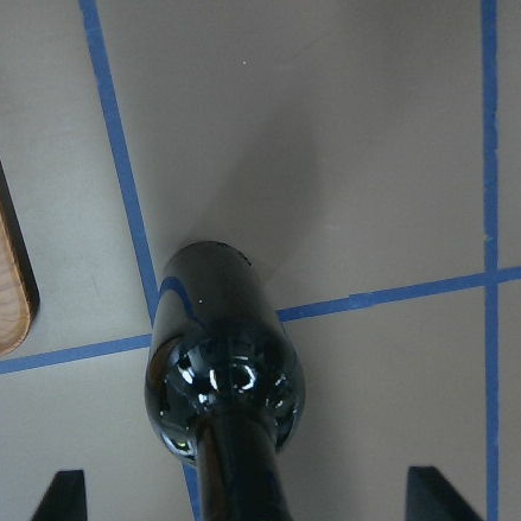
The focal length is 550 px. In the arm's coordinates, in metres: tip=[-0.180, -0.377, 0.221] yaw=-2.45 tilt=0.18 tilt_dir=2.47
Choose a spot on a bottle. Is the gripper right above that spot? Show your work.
Bottle: pixel (224, 386)
Going straight down, the gripper lands at: (230, 409)
Error right in the image: about -0.001 m
Error up in the image: about 0.001 m
Image right, in the arm's axes = (cos(yaw), sin(yaw)) = (cos(-2.45), sin(-2.45)) = (-0.770, -0.638)
Image up, in the arm's axes = (-sin(yaw), cos(yaw)) = (0.638, -0.770)
Move = error right * image right + error up * image up = -0.001 * (-0.770, -0.638) + 0.001 * (0.638, -0.770) = (0.001, 0.000) m
Target = tip + move = (-0.180, -0.377) + (0.001, 0.000) = (-0.179, -0.377) m
Length of the move = sqrt(0.001^2 + 0.000^2) = 0.001 m
Lined up (within 0.02 m)? 0.001 < 0.02, so yes
